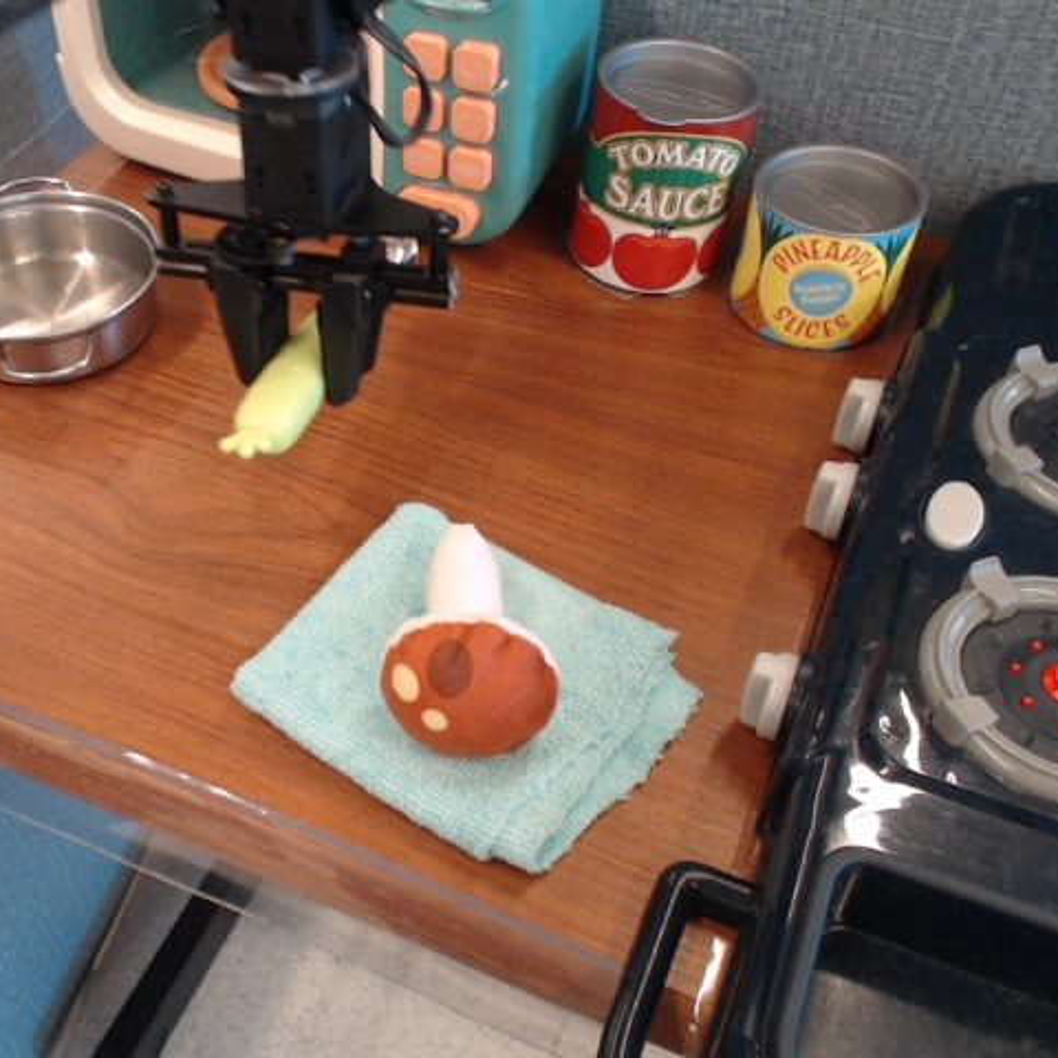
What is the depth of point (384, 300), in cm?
43.6
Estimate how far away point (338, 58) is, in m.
0.393
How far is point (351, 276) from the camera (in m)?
0.419
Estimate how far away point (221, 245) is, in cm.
43.2
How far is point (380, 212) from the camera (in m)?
0.417
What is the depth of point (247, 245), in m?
0.432
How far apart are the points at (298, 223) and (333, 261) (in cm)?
2.2
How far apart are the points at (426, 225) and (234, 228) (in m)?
0.067
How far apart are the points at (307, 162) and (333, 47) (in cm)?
3.3
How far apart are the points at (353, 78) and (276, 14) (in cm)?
2.9
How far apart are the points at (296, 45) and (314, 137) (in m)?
0.027
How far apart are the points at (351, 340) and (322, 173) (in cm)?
5.6
